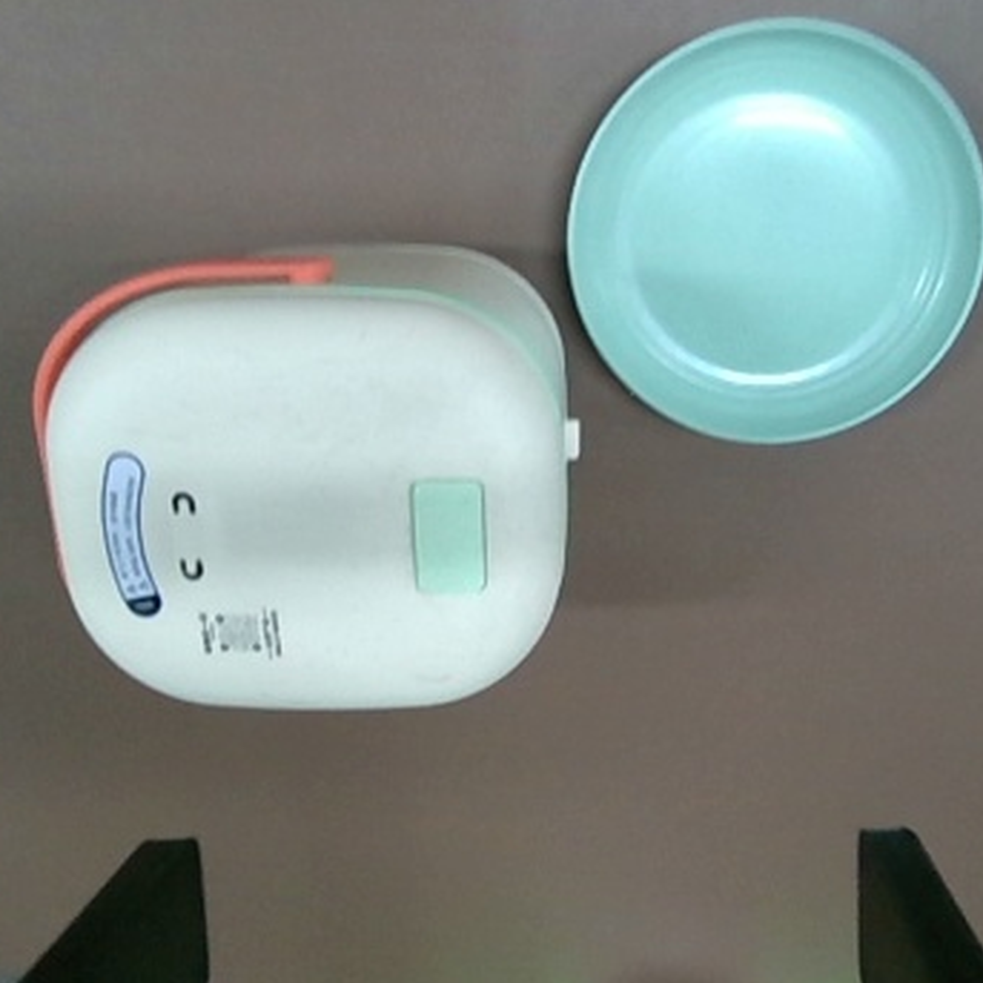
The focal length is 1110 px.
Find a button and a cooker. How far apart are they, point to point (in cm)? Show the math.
Button: pixel (451, 537), depth: about 39.9 cm
Cooker: pixel (305, 474), depth: about 39.1 cm
Gap across the image: about 5.6 cm
Depth gap = 39.9 - 39.1 = 0.8 cm
Total distance = sqrt(gap across the image^2 + depth gap^2) = sqrt(5.6^2 + 0.8^2) = 5.7 cm
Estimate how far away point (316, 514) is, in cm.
39.6
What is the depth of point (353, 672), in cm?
41.7
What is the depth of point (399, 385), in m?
0.383
